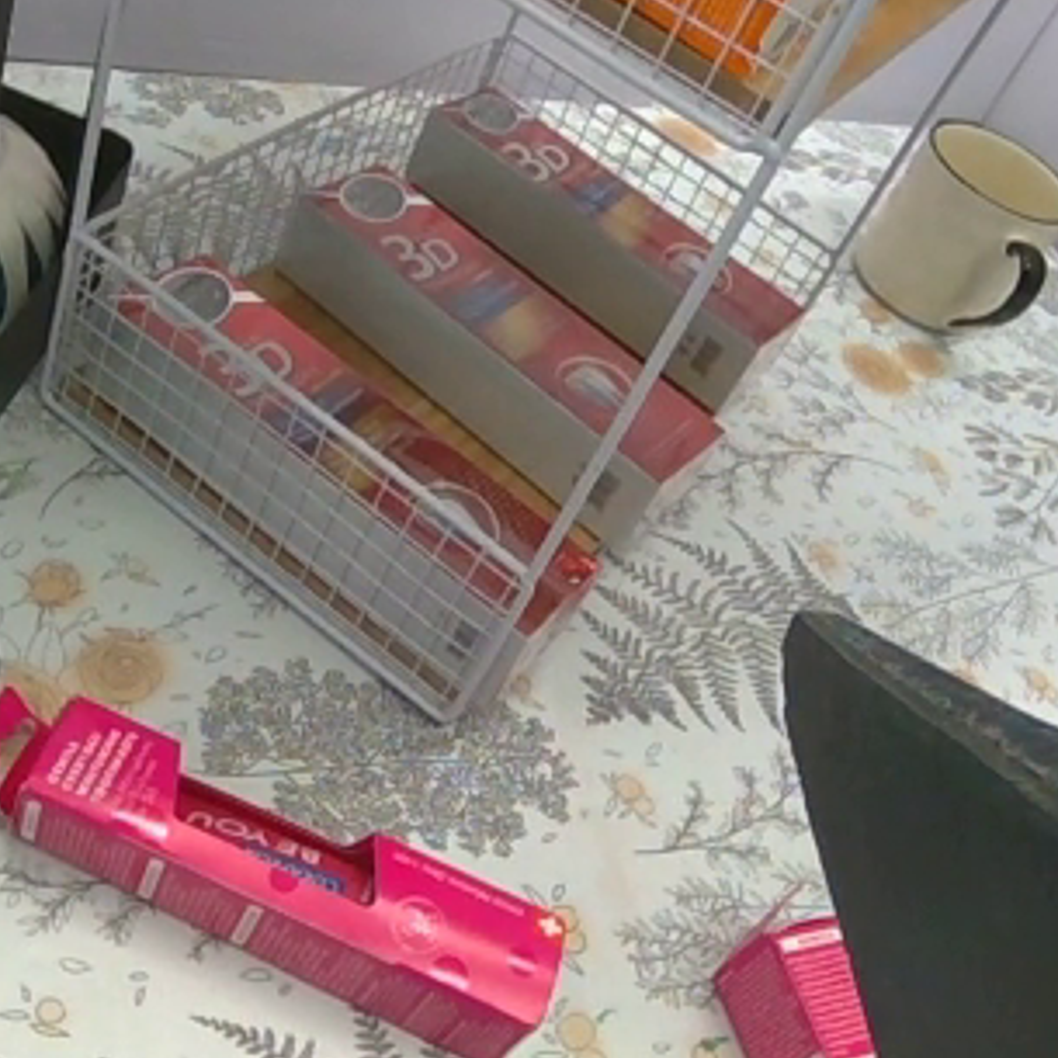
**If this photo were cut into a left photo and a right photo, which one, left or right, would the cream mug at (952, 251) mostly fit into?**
right

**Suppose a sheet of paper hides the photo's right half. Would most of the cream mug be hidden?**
yes

